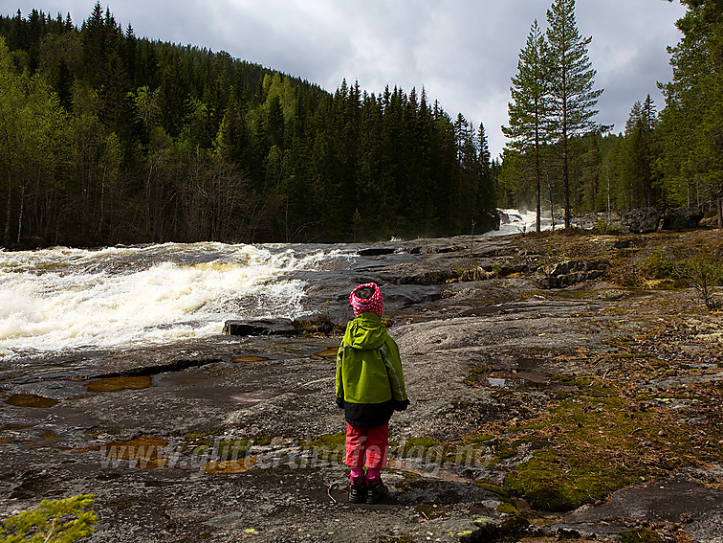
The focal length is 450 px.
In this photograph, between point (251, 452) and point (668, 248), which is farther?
point (668, 248)

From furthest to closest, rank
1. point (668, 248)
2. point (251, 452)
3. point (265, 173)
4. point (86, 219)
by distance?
point (265, 173)
point (86, 219)
point (668, 248)
point (251, 452)

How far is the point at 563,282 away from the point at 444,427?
49.9 ft

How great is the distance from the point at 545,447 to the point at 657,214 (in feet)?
83.8

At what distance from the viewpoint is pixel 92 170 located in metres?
40.0

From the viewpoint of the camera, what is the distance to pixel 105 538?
2776 mm

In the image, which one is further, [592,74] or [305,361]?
[592,74]

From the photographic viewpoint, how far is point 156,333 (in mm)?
13253

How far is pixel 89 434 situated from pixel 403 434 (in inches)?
159

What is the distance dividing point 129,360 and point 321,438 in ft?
21.7

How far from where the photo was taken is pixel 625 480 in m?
3.57

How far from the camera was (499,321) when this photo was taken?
11.5 metres

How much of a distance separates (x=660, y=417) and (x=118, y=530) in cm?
522

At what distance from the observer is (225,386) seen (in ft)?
26.6

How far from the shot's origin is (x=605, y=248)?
21226 millimetres

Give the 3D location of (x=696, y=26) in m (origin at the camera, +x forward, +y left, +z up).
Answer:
(15.98, -11.89, 8.69)

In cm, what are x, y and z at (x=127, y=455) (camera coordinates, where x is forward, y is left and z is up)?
(489, 257, -201)

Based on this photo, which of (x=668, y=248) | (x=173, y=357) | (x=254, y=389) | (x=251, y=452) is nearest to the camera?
(x=251, y=452)

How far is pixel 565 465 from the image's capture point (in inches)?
154

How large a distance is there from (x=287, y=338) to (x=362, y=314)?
9.95 metres

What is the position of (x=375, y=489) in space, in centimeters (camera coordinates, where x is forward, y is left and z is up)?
(347, -11, -169)

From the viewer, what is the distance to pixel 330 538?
9.22 feet

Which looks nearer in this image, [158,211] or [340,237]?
[158,211]
